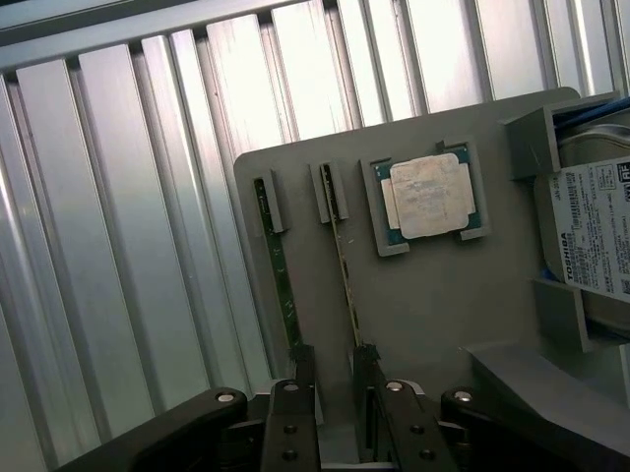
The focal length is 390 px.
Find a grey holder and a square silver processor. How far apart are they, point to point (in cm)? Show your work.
Grey holder: at (434, 316), depth ≈ 23.2 cm
Square silver processor: at (429, 198), depth ≈ 21.5 cm
Gap in the image plane ≈ 6.9 cm
Depth gap = 23.2 − 21.5 = 1.7 cm
Straight-line distance = √(gap in the image plane² + depth gap²) = √(6.9² + 1.7²) = 7.1 cm
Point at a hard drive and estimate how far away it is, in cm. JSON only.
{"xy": [596, 241], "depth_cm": 17.7}
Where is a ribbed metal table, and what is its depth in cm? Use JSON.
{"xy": [119, 245], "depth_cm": 24.0}
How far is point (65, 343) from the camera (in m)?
0.245
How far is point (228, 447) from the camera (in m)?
0.101
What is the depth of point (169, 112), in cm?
23.5
